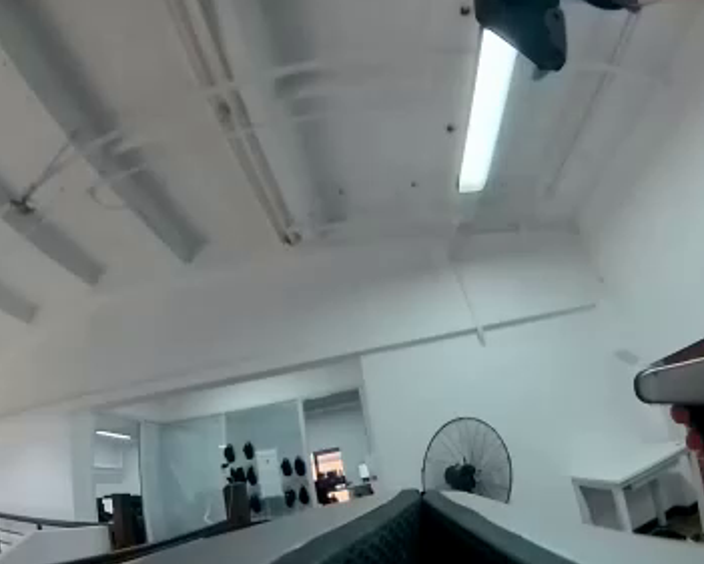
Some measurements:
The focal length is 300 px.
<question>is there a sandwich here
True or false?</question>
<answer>False.</answer>
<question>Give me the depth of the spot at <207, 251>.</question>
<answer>3.3 m.</answer>
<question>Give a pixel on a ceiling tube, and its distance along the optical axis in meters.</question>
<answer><486, 117>, 1.6 m</answer>
